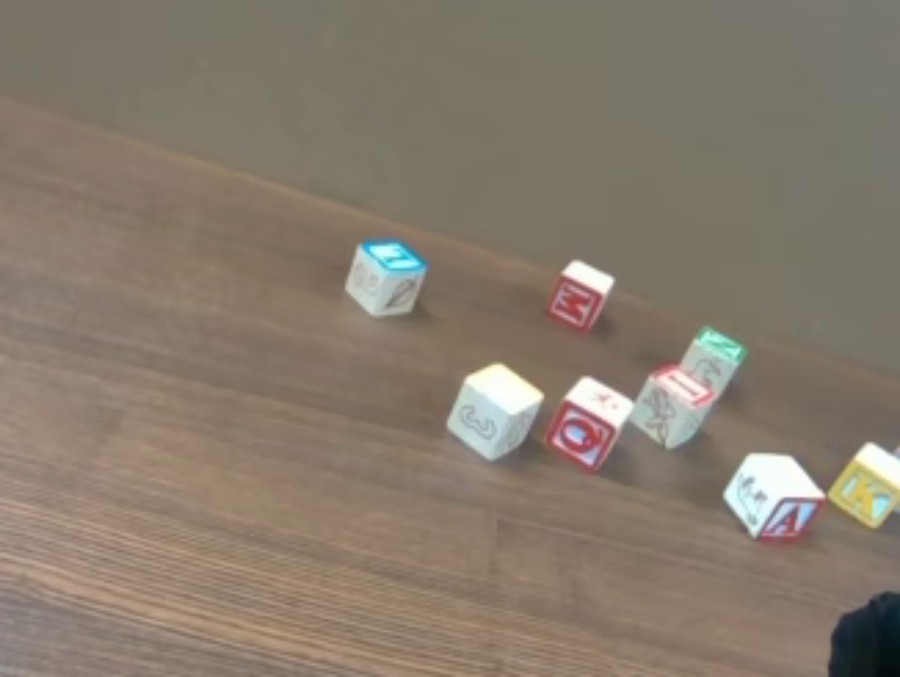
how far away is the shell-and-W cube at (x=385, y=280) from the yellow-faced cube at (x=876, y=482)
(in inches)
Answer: 11.2in
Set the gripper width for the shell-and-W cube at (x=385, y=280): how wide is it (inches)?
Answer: 1.6in
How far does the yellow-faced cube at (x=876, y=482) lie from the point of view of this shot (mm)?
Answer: 476mm
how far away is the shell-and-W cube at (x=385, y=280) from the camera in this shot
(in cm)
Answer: 49.6cm
